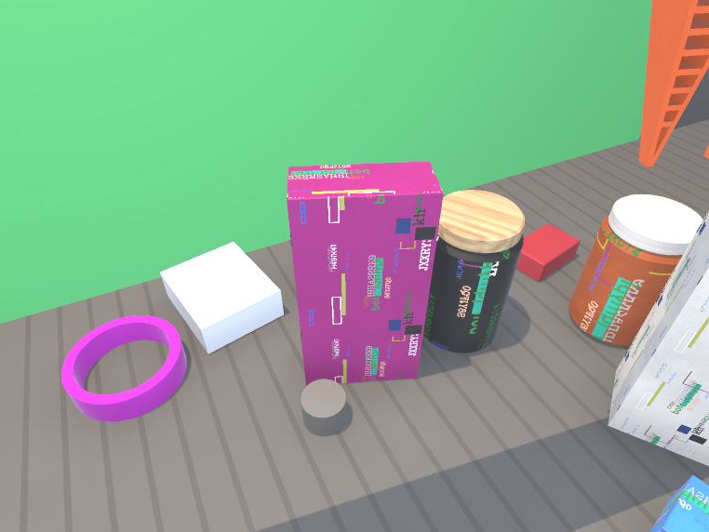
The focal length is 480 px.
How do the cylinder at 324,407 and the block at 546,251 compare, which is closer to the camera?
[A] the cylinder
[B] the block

A

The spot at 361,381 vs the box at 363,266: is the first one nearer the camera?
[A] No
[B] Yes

A

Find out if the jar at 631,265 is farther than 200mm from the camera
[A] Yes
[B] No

A

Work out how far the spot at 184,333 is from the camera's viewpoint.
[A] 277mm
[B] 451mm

B

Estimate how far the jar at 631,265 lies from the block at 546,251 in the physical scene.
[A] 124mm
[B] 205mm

A

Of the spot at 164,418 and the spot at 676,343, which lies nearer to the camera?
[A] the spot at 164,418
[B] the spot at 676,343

B

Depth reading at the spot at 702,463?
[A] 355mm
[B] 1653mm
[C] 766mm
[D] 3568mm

A

